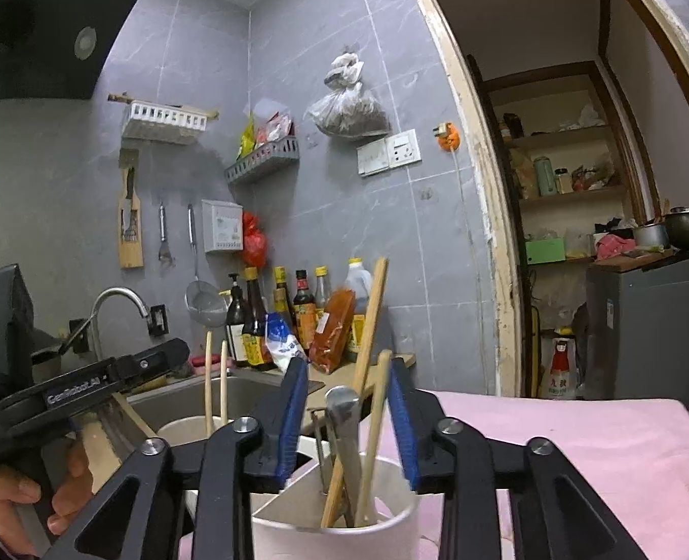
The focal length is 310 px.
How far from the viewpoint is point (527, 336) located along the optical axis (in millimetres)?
1242

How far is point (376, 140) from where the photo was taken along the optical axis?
74.0 cm

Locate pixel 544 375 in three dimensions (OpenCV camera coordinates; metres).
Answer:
(1.069, 0.504, 1.354)

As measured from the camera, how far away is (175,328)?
779mm

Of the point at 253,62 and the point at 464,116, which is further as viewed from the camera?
the point at 253,62

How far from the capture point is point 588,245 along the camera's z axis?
1.37 metres

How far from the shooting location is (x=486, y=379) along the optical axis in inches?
25.22

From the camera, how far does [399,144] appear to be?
0.71m

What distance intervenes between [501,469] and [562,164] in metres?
2.06

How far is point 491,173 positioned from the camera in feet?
2.01

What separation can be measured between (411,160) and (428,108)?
146 millimetres

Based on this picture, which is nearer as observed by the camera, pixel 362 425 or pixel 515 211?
pixel 362 425

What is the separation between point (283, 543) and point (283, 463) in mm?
73

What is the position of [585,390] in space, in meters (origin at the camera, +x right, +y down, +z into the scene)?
(1.175, 0.531, 1.104)

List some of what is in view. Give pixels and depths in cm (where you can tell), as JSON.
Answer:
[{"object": "metal handle", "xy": [345, 434], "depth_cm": 15.1}, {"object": "white divided utensil holder", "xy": [345, 550], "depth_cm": 8.9}, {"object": "chopstick", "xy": [372, 434]}, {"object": "longer wooden stick", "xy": [365, 352]}, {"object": "pink cloth", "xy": [574, 448], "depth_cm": 22.7}]

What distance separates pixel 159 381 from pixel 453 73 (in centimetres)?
105.6

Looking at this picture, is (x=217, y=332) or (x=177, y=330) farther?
(x=217, y=332)

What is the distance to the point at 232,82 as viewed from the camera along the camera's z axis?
98.8 centimetres
